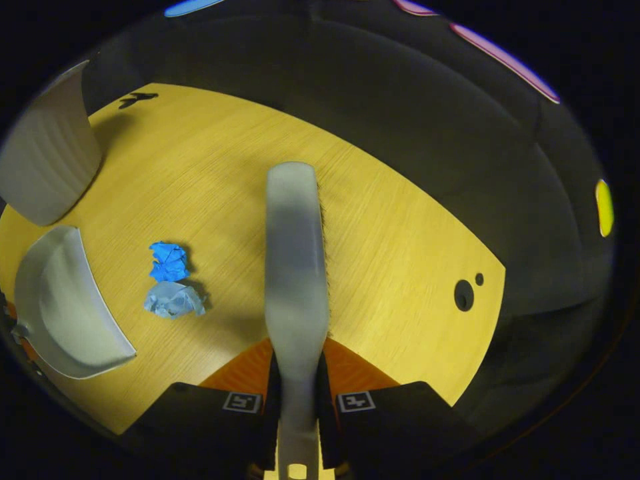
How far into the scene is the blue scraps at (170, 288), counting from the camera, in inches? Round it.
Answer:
The depth is 6 inches.
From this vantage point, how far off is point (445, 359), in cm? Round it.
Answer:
It's roughly 21 centimeters from the lens.
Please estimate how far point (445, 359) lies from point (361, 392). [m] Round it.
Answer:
~0.24 meters
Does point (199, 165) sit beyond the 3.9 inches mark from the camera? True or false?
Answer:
true
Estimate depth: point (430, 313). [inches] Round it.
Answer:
9 inches from the camera.
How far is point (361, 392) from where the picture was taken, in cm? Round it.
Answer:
Roughly 7 centimeters from the viewpoint.
